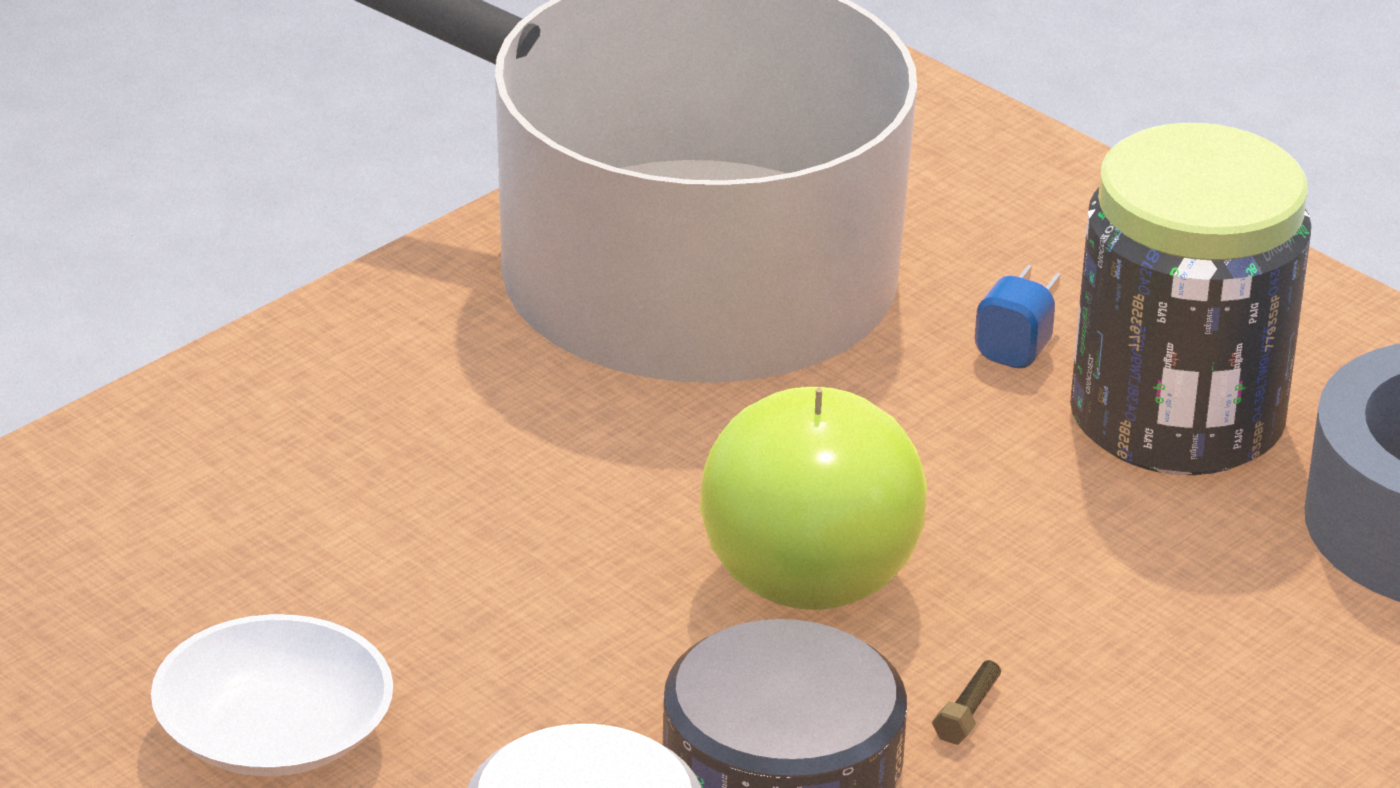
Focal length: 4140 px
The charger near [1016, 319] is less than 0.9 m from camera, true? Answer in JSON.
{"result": false}

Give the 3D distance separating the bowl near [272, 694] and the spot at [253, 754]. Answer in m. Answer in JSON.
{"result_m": 0.03}

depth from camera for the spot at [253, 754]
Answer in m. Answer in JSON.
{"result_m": 1.45}

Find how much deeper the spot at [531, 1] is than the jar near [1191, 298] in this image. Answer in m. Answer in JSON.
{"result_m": 2.20}

